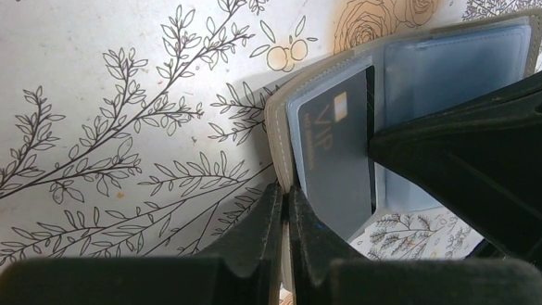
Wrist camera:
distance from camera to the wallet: 17.2 centimeters.
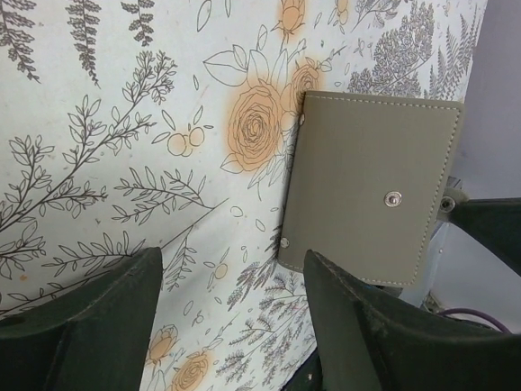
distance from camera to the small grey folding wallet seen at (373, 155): 18.2 centimeters.
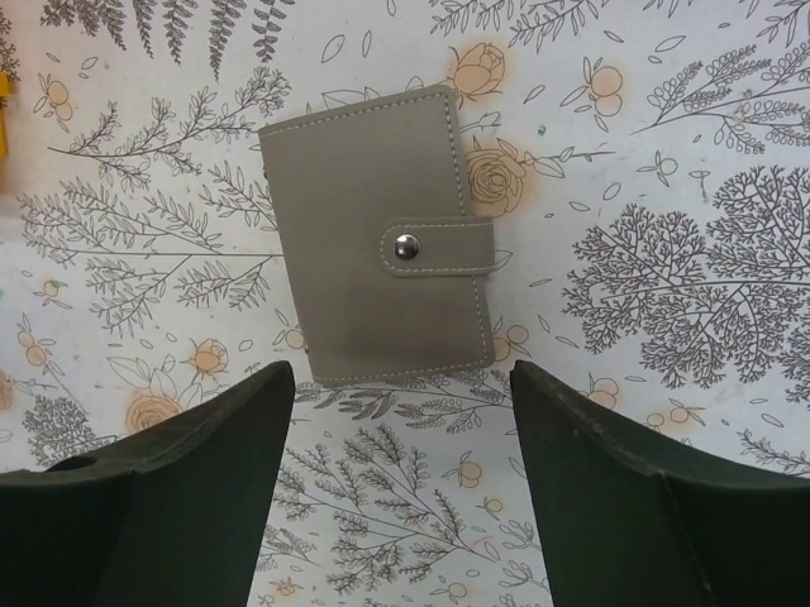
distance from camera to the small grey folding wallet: 18.2 centimeters.
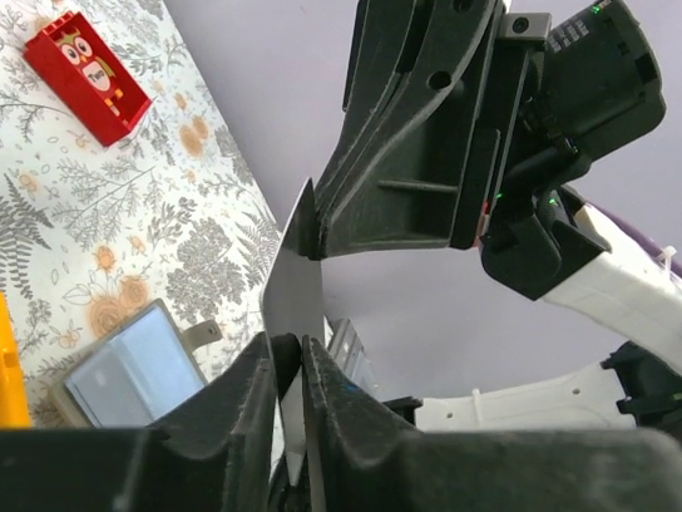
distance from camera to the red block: 41.7 centimeters.
